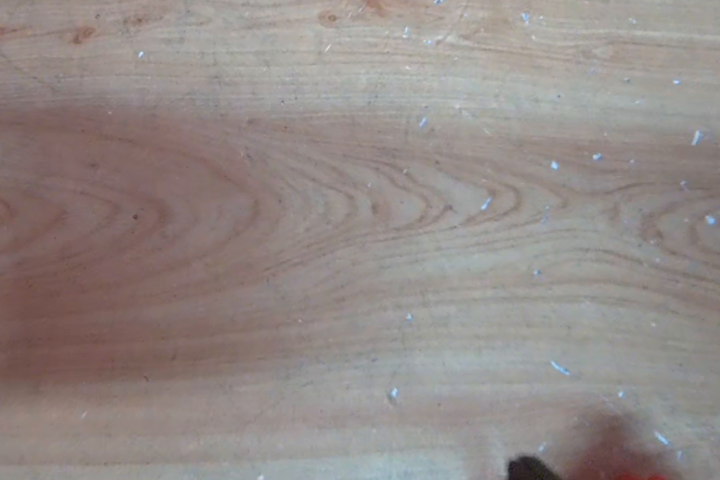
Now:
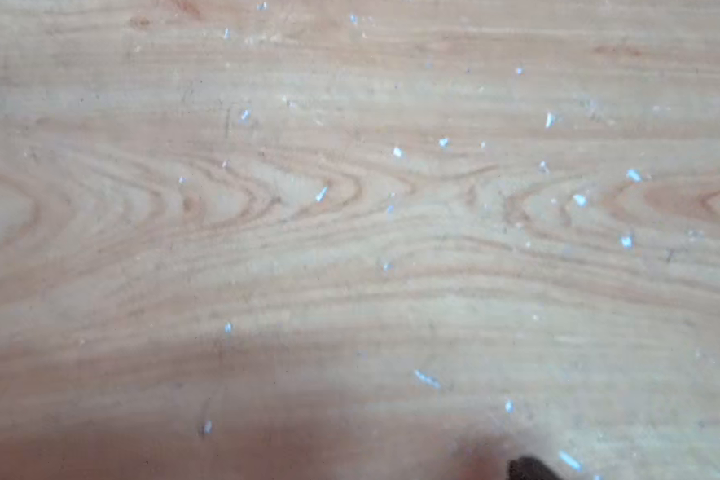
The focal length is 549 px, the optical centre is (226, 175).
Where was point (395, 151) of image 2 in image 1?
[552, 164]
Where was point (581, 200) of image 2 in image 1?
[711, 220]
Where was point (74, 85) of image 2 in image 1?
[275, 86]
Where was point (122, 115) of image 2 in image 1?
[318, 118]
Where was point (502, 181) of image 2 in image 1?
[644, 198]
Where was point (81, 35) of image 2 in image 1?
[277, 31]
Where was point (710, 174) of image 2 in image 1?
out of view
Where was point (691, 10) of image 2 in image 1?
out of view
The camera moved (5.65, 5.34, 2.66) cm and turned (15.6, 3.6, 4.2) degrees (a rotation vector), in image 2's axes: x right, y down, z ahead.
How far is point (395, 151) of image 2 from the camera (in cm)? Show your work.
Match in image 1: (552, 164)
Lens distortion: small
Corrected for the turn = (552, 164) rotated by (-15.6, -3.6, -4.2) degrees = (518, 291)
Shift in y = 291 - 151 = 140 px
Pixels from centre = 291 - 175 = 116 px
Depth = (focal length · move down - pixels from centre · move ahead) / shift = (549 · 5.34 - 116 · 2.66) / 140 = (2931.66 - 308.56) / 140 = 2623.1 / 140 = 18.7 cm
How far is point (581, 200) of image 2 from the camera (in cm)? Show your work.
Match in image 1: (711, 220)
Lens distortion: small
Corrected for the turn = (711, 220) rotated by (-15.6, -3.6, -4.2) degrees = (682, 335)
Shift in y = 335 - 200 = 135 px
Pixels from centre = 335 - 175 = 160 px
Depth = (focal length · move down - pixels from centre · move ahead) / shift = (549 · 5.34 - 160 · 2.66) / 135 = (2931.66 - 425.6) / 135 = 2506.06 / 135 = 18.6 cm
